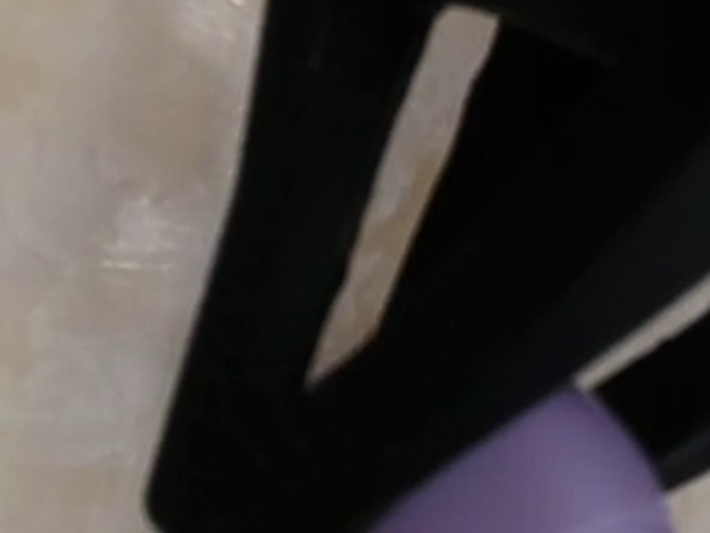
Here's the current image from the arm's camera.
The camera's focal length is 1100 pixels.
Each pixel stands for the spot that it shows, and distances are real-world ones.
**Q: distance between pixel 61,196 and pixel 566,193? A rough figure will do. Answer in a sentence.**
It's about 0.18 m.

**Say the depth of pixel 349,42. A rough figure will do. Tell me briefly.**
About 0.10 m from the camera.

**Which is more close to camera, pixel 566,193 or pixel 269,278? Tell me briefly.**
Should be pixel 566,193.

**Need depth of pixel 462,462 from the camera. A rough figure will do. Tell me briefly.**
Estimated at 0.09 m.

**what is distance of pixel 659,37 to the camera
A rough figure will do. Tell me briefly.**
Around 0.08 m.

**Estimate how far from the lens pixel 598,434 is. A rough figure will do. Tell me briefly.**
About 0.09 m.

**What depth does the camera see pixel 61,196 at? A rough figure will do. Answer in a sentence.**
The depth is 0.24 m.

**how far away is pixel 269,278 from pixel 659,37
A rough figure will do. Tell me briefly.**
Around 0.04 m.

